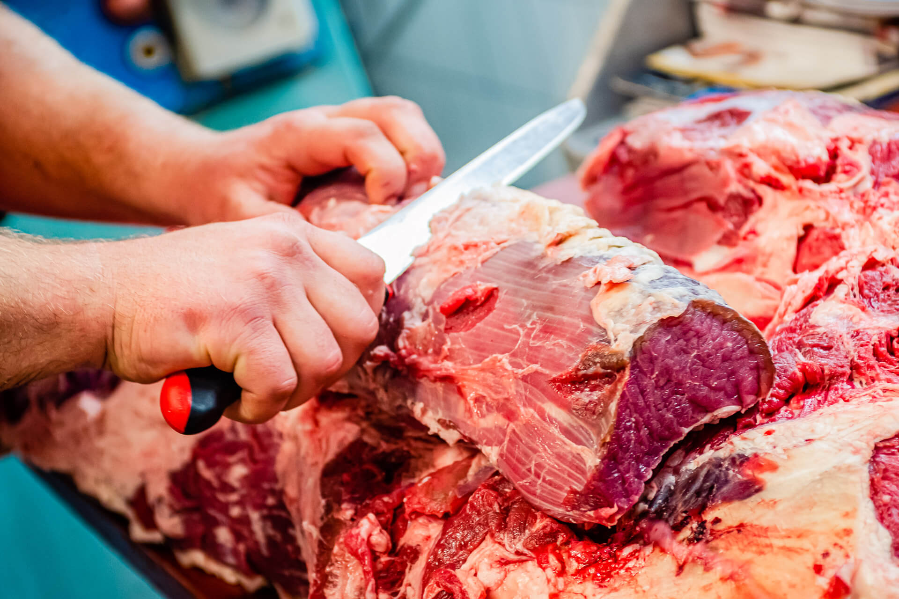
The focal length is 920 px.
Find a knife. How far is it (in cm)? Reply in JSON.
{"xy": [393, 246], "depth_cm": 68.7}
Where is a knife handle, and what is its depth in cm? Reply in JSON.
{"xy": [202, 394], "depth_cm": 56.0}
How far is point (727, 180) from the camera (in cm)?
76.0
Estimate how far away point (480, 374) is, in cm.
62.0
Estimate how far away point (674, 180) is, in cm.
80.1
